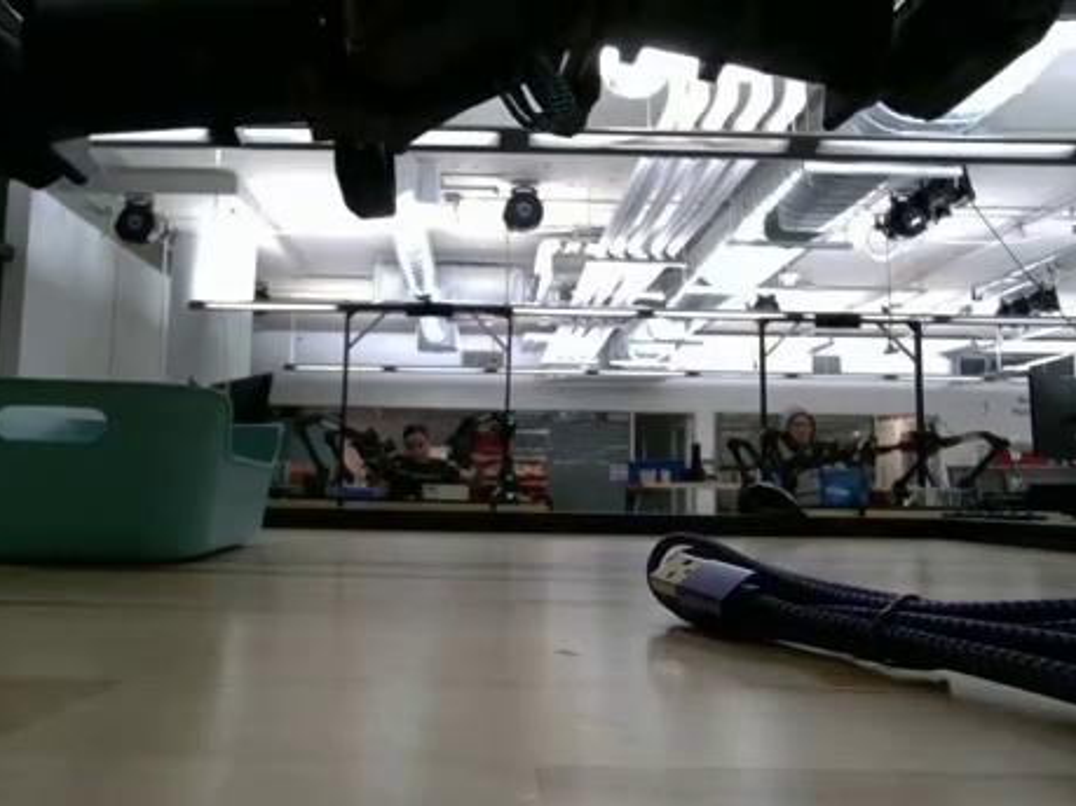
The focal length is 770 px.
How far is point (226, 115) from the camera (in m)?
0.321
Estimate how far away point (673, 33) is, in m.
0.350
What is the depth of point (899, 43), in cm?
36.5
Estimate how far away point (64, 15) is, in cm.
30.1
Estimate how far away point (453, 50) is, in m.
0.312
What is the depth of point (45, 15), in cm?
30.1
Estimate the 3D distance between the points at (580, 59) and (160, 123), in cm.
21.6
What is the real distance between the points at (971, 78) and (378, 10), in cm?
27.5
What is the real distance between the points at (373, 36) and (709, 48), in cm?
16.0
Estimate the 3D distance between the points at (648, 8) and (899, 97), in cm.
14.5
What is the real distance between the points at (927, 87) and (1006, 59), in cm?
3.4
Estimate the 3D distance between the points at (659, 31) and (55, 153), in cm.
26.6
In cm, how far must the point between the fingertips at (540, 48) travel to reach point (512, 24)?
1.7
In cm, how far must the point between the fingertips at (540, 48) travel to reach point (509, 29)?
1.8
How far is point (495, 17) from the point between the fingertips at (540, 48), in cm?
2.4
